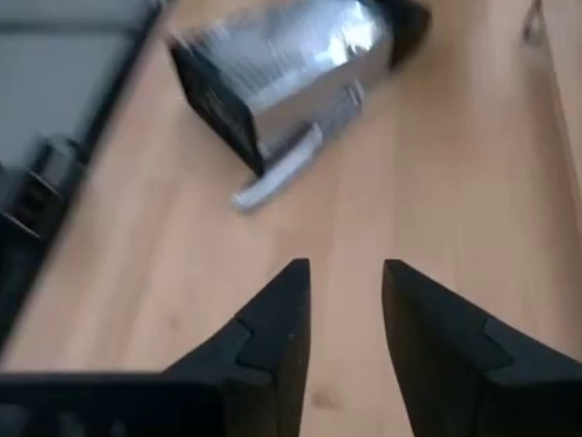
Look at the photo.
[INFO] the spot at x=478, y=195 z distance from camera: 36 cm
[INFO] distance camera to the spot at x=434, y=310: 8 cm
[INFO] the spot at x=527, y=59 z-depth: 43 cm
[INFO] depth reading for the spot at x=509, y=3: 47 cm
